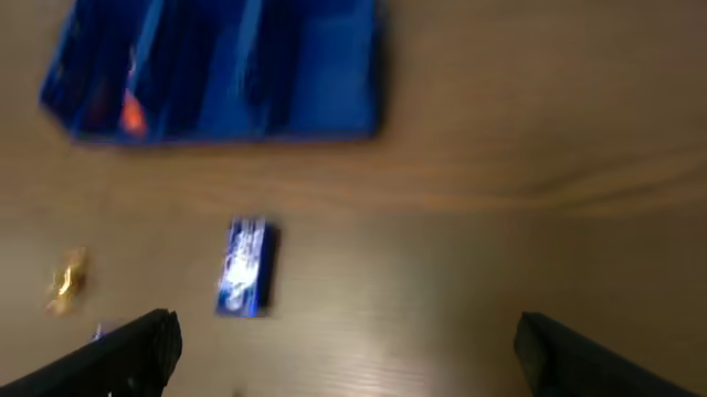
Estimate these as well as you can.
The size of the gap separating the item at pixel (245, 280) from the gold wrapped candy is 6.3 in.
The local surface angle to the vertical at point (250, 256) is 88°.
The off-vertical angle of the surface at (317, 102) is 88°.
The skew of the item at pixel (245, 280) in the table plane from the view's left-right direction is 85°.
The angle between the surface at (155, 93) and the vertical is 2°.
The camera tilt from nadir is 21°.
